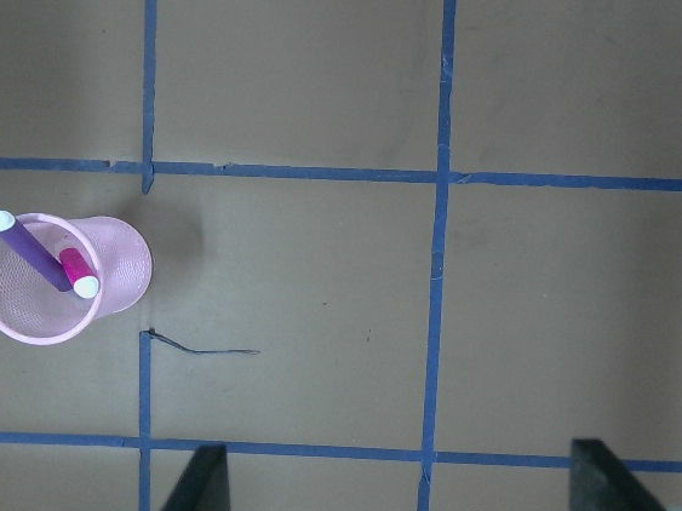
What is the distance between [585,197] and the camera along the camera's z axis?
0.46 meters

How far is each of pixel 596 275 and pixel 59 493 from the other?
50.5 centimetres

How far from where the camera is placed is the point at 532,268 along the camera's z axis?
468mm

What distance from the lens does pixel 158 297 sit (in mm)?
486

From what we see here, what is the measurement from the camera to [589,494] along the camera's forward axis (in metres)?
0.13

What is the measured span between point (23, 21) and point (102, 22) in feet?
0.22

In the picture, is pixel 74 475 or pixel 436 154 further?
pixel 74 475

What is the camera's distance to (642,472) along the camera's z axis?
1.574 ft

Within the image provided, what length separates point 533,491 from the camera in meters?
0.49

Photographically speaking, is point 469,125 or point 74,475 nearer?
point 469,125

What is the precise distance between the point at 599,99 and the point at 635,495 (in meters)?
0.41

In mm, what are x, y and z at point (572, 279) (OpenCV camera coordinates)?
(194, 20, 468)

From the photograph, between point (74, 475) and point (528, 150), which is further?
point (74, 475)

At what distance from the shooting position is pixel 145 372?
1.615 feet

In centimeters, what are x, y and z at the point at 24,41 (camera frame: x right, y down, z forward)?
(-26.3, -17.8, 47.1)

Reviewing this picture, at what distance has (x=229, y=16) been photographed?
18.16 inches

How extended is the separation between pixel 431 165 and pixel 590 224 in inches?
5.53

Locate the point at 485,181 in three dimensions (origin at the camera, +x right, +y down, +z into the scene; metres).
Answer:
(0.119, -0.062, 0.464)

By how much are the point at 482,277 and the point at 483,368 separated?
7.8 centimetres

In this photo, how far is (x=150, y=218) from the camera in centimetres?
48.0

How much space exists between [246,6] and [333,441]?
37.3 centimetres
